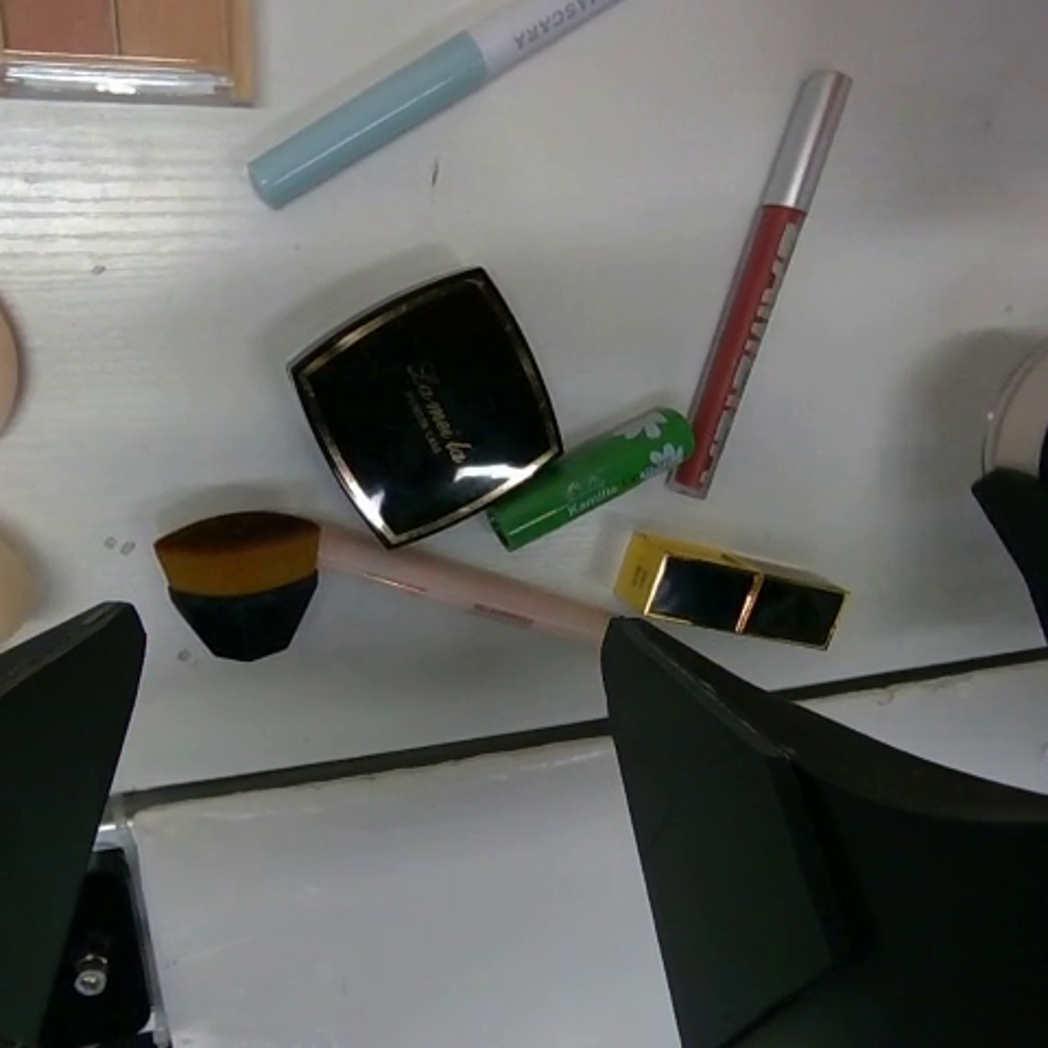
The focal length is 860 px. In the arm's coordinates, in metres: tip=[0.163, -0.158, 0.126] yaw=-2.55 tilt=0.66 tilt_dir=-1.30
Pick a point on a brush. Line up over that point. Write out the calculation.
Brush: pixel (243, 568)
Spot straight below the gripper: (290, 489)
Error right in the image ~ -0.016 m
Error up in the image ~ -0.017 m
Image right, in the arm's axes = (cos(yaw), sin(yaw)) = (cos(-2.55), sin(-2.55)) = (-0.830, -0.558)
Image up, in the arm's axes = (-sin(yaw), cos(yaw)) = (0.558, -0.830)
Move = error right * image right + error up * image up = -0.016 * (-0.830, -0.558) + (-0.017) * (0.558, -0.830) = (0.004, 0.023) m
Target = tip + move = (0.163, -0.158) + (0.004, 0.023) = (0.167, -0.135) m
Length of the move = sqrt(0.004**2 + 0.023**2) = 0.023 m
Lined up before the move (within 0.02 m)? 0.023 >= 0.02, so no
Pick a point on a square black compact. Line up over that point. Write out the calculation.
Square black compact: pixel (429, 409)
Spot straight below the gripper: (290, 489)
Error right in the image ~ 0.038 m
Error up in the image ~ 0.025 m
Image right, in the arm's axes = (cos(yaw), sin(yaw)) = (cos(-2.55), sin(-2.55)) = (-0.830, -0.558)
Image up, in the arm's axes = (-sin(yaw), cos(yaw)) = (0.558, -0.830)
Move = error right * image right + error up * image up = 0.038 * (-0.830, -0.558) + 0.025 * (0.558, -0.830) = (-0.018, -0.042) m
Target = tip + move = (0.163, -0.158) + (-0.018, -0.042) = (0.145, -0.200) m
Length of the move = sqrt((-0.018)**2 + (-0.042)**2) = 0.046 m
Lined up before the move (within 0.02 m)? 0.046 >= 0.02, so no
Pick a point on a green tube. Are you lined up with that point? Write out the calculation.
Green tube: pixel (592, 474)
Spot straight below the gripper: (290, 489)
Error right in the image ~ 0.090 m
Error up in the image ~ 0.005 m
Image right, in the arm's axes = (cos(yaw), sin(yaw)) = (cos(-2.55), sin(-2.55)) = (-0.830, -0.558)
Image up, in the arm's axes = (-sin(yaw), cos(yaw)) = (0.558, -0.830)
Move = error right * image right + error up * image up = 0.090 * (-0.830, -0.558) + 0.005 * (0.558, -0.830) = (-0.072, -0.054) m
Target = tip + move = (0.163, -0.158) + (-0.072, -0.054) = (0.091, -0.212) m
Length of the move = sqrt((-0.072)**2 + (-0.054)**2) = 0.090 m
Lined up (within 0.02 m)? 0.090 >= 0.02, so no
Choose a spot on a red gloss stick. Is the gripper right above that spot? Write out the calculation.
Red gloss stick: pixel (802, 158)
Spot straight below the gripper: (290, 489)
Error right in the image ~ 0.158 m
Error up in the image ~ 0.100 m
Image right, in the arm's axes = (cos(yaw), sin(yaw)) = (cos(-2.55), sin(-2.55)) = (-0.830, -0.558)
Image up, in the arm's axes = (-sin(yaw), cos(yaw)) = (0.558, -0.830)
Move = error right * image right + error up * image up = 0.158 * (-0.830, -0.558) + 0.100 * (0.558, -0.830) = (-0.075, -0.171) m
Target = tip + move = (0.163, -0.158) + (-0.075, -0.171) = (0.088, -0.329) m
Length of the move = sqrt((-0.075)**2 + (-0.171)**2) = 0.187 m
Lined up (within 0.02 m)? 0.187 >= 0.02, so no
